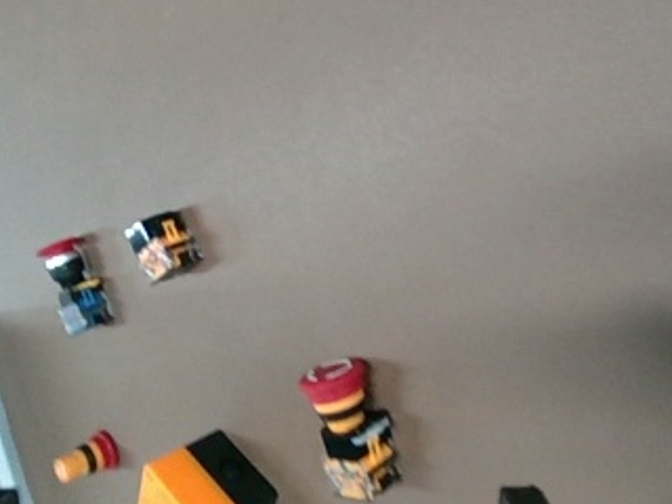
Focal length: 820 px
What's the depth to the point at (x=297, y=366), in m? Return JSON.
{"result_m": 0.520}

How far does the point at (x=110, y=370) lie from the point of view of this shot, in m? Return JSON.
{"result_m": 0.708}

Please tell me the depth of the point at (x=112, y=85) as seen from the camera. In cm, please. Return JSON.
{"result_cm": 59.1}

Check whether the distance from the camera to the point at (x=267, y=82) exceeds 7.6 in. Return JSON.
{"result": true}

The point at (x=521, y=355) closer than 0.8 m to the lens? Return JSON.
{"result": true}

